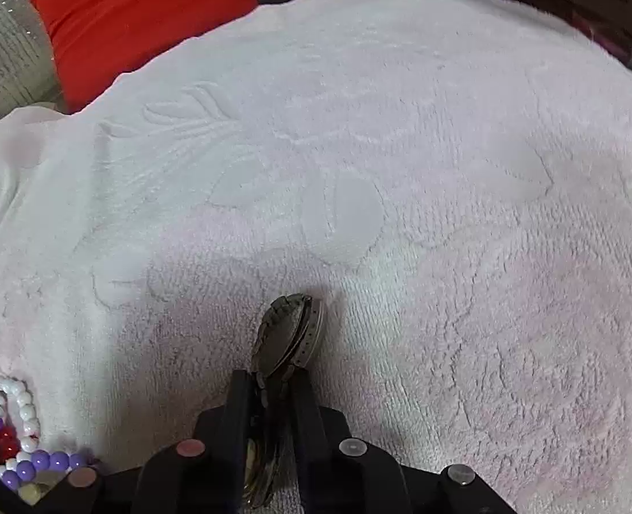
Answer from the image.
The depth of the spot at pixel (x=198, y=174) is 0.196 metres.
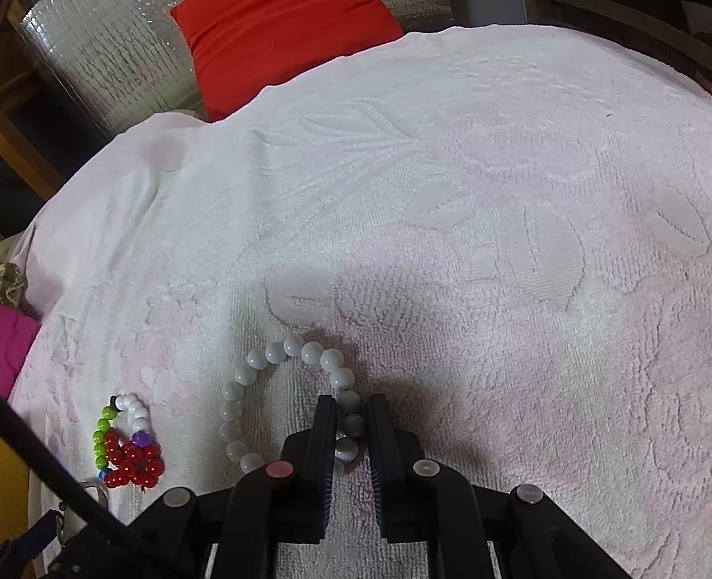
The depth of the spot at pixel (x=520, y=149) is 0.171 metres.
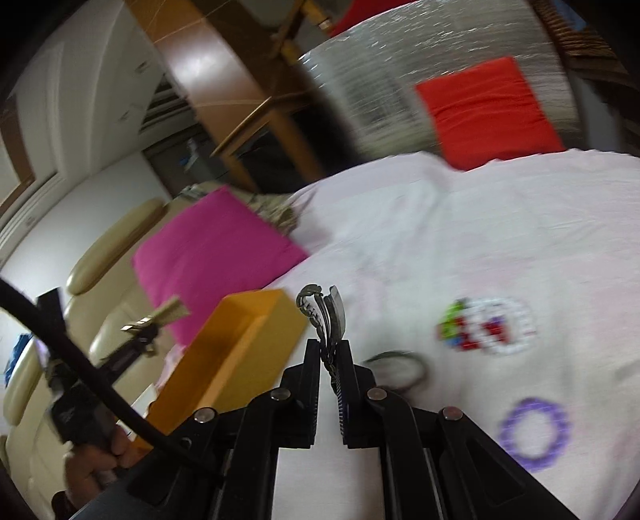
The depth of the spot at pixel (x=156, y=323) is 0.248 metres.
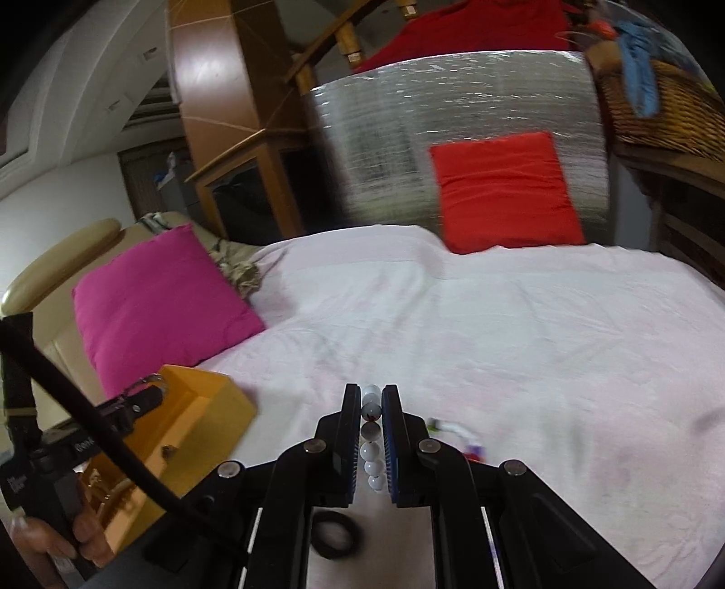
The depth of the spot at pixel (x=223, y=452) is 0.242 metres.
